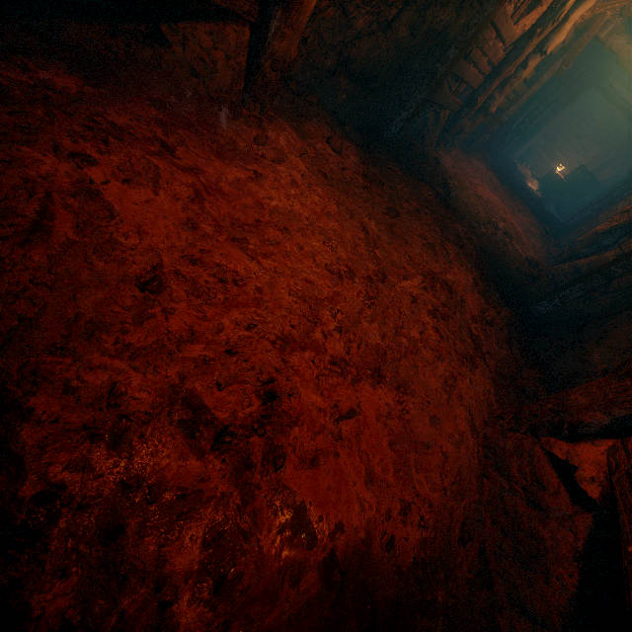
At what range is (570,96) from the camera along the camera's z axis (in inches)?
518

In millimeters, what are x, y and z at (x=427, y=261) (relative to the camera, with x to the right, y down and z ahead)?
(1389, -685, 3951)

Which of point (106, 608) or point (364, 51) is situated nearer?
point (106, 608)

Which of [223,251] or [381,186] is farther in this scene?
[381,186]

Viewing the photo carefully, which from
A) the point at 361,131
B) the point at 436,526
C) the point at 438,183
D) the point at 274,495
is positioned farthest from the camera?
the point at 438,183

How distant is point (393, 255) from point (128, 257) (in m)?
2.79

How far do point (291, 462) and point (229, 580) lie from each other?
20.8 inches

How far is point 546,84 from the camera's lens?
1146 cm

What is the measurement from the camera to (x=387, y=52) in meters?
4.90

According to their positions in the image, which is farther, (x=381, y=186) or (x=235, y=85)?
(x=381, y=186)

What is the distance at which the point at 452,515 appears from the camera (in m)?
2.20

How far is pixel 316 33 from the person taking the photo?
4.01m

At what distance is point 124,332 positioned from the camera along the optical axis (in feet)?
5.45

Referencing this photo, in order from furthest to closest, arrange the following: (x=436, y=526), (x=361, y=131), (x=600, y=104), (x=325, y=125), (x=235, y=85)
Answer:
(x=600, y=104) > (x=361, y=131) > (x=325, y=125) > (x=235, y=85) > (x=436, y=526)

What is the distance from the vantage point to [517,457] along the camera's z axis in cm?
252

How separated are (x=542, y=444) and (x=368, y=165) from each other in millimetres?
4042

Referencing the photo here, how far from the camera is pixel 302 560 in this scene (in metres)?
1.45

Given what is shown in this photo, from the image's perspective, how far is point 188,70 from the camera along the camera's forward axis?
289 cm

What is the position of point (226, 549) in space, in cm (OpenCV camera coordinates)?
(-37, 98, 132)

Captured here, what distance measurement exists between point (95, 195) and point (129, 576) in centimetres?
191

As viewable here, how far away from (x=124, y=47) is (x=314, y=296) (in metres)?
2.64

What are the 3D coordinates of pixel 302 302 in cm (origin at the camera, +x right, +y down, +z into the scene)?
(-10, -10, 242)

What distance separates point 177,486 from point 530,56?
1033 centimetres
